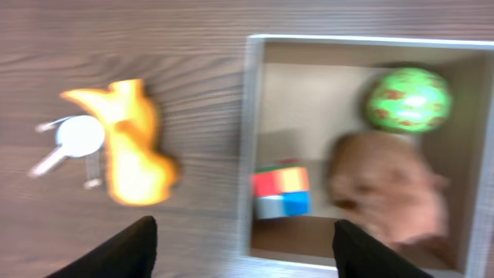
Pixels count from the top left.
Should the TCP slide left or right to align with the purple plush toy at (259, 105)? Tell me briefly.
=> I can't tell, because I don't see any purple plush toy.
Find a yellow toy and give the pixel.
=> (132, 143)
